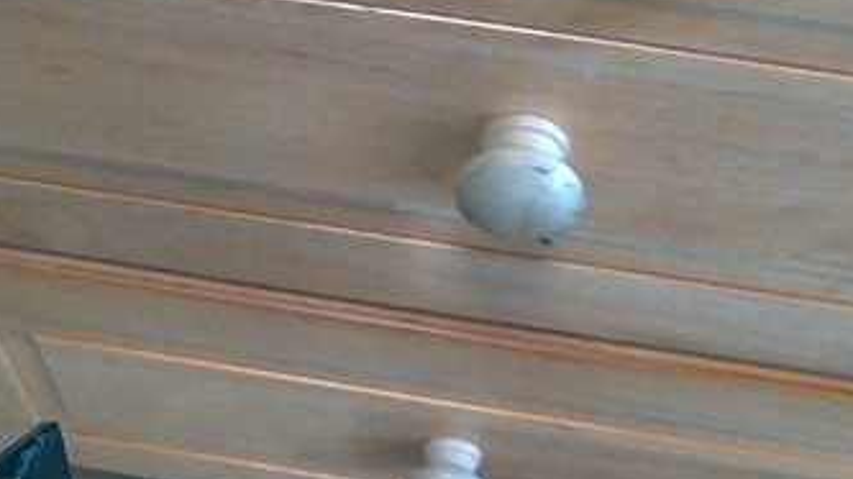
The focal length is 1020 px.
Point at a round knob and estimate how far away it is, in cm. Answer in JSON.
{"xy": [518, 178], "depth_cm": 19.5}
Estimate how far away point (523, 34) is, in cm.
18.8
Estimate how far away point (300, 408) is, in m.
0.321
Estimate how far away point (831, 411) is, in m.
0.274
